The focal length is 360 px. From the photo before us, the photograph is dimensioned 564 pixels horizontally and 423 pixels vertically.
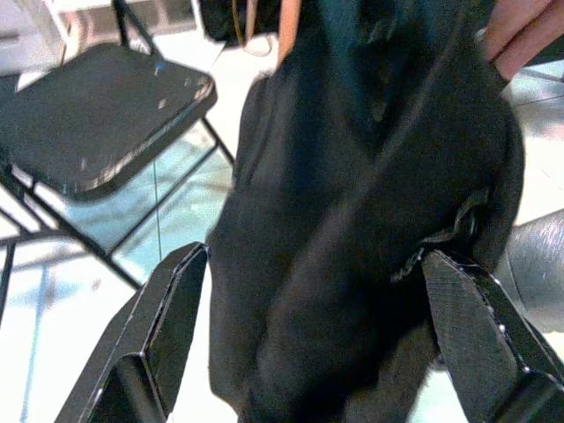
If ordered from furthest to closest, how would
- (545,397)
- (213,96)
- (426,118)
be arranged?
(213,96) > (426,118) > (545,397)

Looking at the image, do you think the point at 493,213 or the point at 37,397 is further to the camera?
the point at 37,397

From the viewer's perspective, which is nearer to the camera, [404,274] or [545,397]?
[545,397]

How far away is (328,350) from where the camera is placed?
11.3 centimetres

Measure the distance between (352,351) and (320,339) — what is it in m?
0.011

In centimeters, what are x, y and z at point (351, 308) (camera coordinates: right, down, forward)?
(2.0, 3.0, 10.8)

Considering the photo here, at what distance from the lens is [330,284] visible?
10.5 cm

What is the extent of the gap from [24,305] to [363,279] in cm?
99.0

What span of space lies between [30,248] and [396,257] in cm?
107.5

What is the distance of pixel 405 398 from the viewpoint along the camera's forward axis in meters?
0.110

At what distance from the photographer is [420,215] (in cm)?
10.1

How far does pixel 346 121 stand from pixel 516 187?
2.06 inches

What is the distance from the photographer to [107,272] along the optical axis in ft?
2.877

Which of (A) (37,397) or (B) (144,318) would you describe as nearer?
(B) (144,318)

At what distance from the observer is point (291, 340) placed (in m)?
0.116

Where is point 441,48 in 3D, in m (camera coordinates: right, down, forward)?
(0.037, -0.038, 0.084)

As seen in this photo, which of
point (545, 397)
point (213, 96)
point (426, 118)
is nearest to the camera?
point (545, 397)

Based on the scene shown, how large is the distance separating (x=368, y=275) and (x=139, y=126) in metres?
0.609

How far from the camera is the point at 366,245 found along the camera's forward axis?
10.2 centimetres

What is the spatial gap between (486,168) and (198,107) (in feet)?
2.048

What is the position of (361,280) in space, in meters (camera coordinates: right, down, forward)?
(0.022, 0.021, 0.106)

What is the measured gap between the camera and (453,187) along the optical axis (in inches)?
3.92

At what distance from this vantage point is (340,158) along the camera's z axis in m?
0.111
